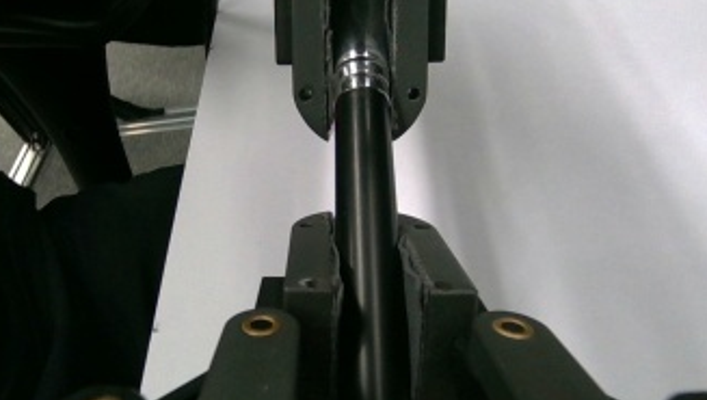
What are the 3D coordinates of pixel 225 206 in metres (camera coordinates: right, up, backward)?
(-0.064, -0.003, -0.229)

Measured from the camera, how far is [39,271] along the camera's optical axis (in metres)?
0.278

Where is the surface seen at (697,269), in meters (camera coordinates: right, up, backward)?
(0.130, -0.027, -0.189)

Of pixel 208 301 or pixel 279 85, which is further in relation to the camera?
pixel 279 85

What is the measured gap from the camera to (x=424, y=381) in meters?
0.075

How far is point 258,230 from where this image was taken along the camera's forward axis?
0.717 feet

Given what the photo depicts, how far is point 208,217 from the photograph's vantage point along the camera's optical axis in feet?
0.743

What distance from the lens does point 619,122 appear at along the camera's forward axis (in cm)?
24.0

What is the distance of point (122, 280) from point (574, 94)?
0.287 metres

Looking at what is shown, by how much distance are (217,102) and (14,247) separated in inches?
6.38

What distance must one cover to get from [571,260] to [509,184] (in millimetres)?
44

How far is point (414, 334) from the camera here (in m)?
0.078

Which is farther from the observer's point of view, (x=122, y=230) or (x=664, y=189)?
(x=122, y=230)

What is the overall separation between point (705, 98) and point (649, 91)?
0.077ft

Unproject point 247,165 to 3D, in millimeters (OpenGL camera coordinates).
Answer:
(-56, 18, -246)

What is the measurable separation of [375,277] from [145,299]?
0.806 ft

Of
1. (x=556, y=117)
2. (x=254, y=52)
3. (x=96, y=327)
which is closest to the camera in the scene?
(x=556, y=117)

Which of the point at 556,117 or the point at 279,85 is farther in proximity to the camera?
the point at 279,85

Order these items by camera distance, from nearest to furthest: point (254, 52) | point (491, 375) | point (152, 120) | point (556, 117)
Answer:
point (491, 375) → point (556, 117) → point (254, 52) → point (152, 120)

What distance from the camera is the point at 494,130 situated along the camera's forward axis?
244 mm

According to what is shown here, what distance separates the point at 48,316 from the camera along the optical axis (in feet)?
0.857

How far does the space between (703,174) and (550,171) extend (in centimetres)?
6.2

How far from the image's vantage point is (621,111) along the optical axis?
244 millimetres
